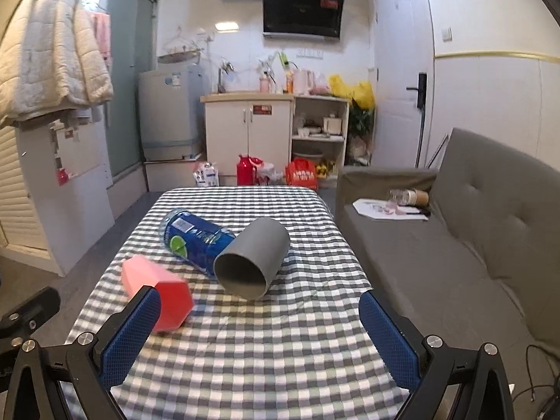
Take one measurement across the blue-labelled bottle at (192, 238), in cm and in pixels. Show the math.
True span: about 6.3 cm
Opposite edges: (182, 258), (203, 219)
Span in pixels = sqrt((203 - 182)^2 + (258 - 219)^2) = 44 px
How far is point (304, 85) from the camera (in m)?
1.80
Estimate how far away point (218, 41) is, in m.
1.81
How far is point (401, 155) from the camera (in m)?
1.51
